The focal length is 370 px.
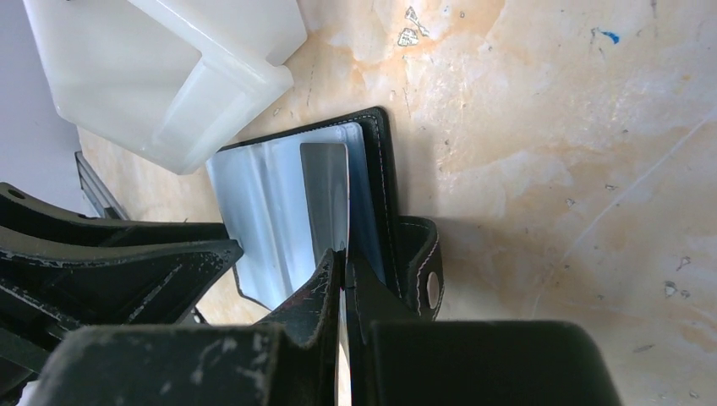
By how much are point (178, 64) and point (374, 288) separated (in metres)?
0.193

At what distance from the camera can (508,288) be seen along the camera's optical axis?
11.5 centimetres

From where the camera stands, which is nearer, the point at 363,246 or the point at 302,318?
the point at 302,318

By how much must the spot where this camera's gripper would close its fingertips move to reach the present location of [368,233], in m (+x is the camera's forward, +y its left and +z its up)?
(-0.004, -0.008, 0.010)

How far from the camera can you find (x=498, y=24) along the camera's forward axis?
100 millimetres

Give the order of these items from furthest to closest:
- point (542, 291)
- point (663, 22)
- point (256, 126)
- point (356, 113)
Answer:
point (256, 126) > point (356, 113) > point (542, 291) > point (663, 22)

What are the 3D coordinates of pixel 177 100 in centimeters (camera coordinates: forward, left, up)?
(15.7, 7.9, 4.5)

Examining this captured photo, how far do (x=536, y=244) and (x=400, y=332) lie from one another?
0.087 meters

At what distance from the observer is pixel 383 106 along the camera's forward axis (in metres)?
0.135

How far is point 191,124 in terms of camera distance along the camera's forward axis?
0.547 ft

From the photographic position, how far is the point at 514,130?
0.340ft

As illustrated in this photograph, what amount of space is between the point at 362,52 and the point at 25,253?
163 millimetres

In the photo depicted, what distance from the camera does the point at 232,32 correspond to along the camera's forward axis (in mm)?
119

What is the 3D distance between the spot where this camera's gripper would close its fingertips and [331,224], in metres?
0.019

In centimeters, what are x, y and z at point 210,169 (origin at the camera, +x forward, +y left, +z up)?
(24.2, 9.9, 2.4)

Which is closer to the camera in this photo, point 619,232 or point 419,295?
point 619,232

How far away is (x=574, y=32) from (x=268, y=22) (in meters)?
0.105

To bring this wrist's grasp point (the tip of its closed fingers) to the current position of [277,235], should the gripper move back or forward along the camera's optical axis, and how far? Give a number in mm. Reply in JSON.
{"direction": "forward", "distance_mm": 50}

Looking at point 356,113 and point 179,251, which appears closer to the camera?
point 356,113

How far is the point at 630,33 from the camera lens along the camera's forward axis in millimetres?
81

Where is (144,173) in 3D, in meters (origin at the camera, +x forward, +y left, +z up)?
(0.380, 0.225, 0.033)

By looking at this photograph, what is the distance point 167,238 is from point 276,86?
0.144m

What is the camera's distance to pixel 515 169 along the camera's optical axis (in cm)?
10.6

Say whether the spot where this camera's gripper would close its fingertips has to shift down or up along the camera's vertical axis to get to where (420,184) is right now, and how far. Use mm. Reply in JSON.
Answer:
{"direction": "up", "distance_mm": 28}

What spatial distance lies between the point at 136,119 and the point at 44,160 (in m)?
0.596

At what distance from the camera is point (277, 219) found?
0.196 meters

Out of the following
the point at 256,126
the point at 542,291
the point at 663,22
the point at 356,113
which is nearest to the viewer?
the point at 663,22
